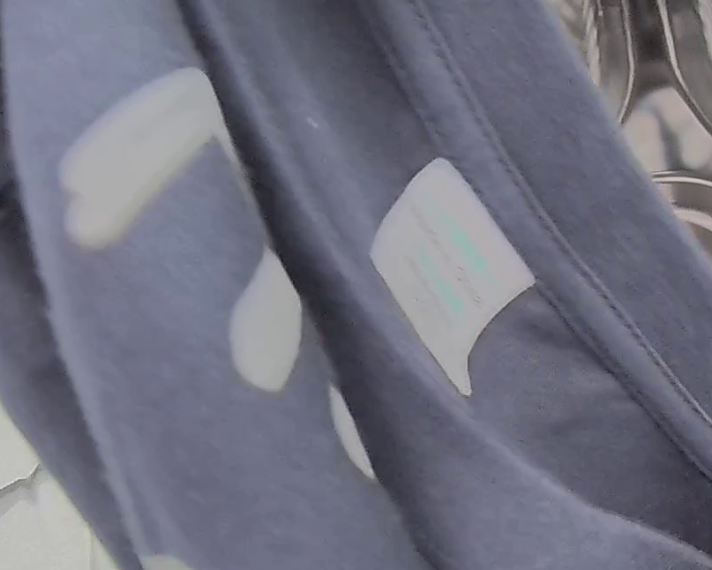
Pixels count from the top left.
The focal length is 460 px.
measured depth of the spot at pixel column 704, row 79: 32.2 centimetres.
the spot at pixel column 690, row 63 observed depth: 32.5 centimetres.
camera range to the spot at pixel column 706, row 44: 31.7 centimetres.
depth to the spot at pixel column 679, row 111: 34.5 centimetres.
